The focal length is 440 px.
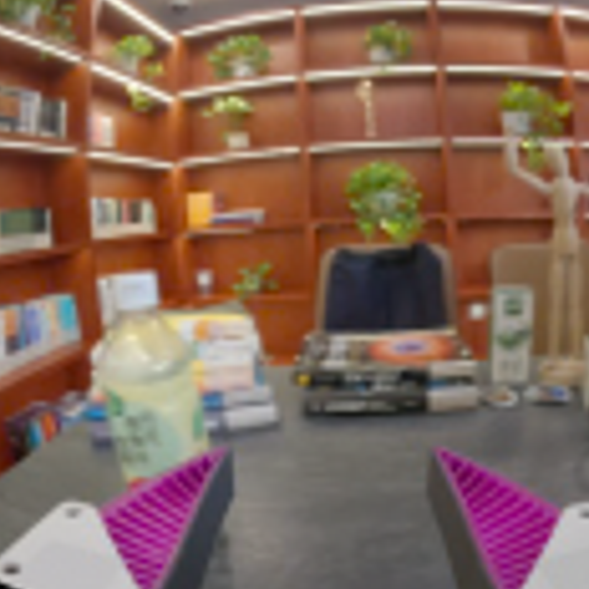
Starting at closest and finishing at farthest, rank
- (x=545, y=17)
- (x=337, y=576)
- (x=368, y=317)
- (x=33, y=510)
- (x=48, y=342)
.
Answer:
1. (x=337, y=576)
2. (x=33, y=510)
3. (x=368, y=317)
4. (x=48, y=342)
5. (x=545, y=17)

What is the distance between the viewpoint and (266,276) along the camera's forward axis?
2.690 m

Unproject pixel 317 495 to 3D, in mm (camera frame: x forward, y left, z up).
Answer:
(370, -18, -180)

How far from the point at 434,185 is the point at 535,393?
2.081m

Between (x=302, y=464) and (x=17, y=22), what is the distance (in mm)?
1846

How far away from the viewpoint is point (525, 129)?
206.1 centimetres

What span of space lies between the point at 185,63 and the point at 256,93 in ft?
1.773

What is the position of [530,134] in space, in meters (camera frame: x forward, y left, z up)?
(2.068, -1.282, 0.873)

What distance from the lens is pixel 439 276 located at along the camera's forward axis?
1130 millimetres

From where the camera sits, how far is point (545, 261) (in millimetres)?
1065

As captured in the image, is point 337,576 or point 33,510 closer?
point 337,576

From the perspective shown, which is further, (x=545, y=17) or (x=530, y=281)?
(x=545, y=17)

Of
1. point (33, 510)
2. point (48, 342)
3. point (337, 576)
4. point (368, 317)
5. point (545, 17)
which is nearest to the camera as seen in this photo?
point (337, 576)

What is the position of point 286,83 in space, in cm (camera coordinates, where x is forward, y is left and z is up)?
(237.8, 6.1, 122.0)

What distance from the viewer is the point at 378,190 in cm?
231.9

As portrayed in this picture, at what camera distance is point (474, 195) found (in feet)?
7.707

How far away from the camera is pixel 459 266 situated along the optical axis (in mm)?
2437

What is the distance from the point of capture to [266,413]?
20.35 inches

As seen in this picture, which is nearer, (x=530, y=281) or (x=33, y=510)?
(x=33, y=510)

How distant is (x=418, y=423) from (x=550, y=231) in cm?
229.8

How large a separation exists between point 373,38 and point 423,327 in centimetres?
185.4

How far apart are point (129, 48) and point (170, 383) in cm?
240.1

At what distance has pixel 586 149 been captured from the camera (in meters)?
2.050
